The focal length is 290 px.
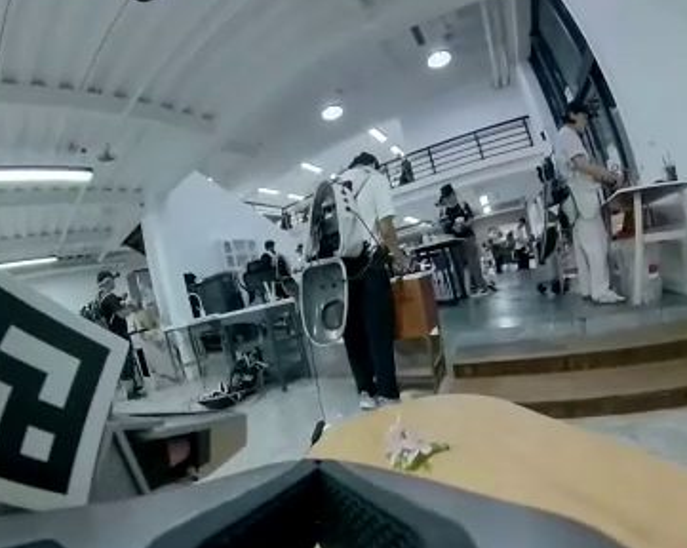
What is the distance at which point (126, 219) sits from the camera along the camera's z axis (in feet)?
13.656

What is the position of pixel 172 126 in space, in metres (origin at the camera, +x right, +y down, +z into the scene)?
(-1.625, -1.498, 2.441)

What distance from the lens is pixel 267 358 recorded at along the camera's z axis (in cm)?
266.7

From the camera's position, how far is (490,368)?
1562 millimetres

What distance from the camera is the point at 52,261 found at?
3705mm

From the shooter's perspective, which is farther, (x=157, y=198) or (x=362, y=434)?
(x=157, y=198)

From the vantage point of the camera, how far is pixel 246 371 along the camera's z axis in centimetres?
244.6

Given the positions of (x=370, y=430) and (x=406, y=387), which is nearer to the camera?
(x=370, y=430)

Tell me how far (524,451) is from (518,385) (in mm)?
1174

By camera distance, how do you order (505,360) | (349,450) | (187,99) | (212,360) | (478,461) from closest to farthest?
(478,461)
(349,450)
(505,360)
(187,99)
(212,360)

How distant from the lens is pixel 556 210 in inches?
87.86

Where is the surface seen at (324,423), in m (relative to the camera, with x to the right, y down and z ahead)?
(-0.107, 0.907, 1.598)

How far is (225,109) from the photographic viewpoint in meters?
2.716

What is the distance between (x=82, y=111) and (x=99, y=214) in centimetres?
268.1

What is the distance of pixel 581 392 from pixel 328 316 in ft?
4.261

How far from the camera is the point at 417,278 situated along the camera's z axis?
171.3 centimetres

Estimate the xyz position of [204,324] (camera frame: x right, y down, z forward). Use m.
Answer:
(-1.729, 0.601, 3.292)

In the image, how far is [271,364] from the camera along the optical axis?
2605mm

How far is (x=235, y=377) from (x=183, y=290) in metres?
1.913

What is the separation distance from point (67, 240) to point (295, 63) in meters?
4.696

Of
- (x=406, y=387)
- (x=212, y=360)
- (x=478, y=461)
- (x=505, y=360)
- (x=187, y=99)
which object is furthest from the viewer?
(x=212, y=360)

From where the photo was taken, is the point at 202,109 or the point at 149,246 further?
the point at 149,246

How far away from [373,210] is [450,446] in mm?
1312
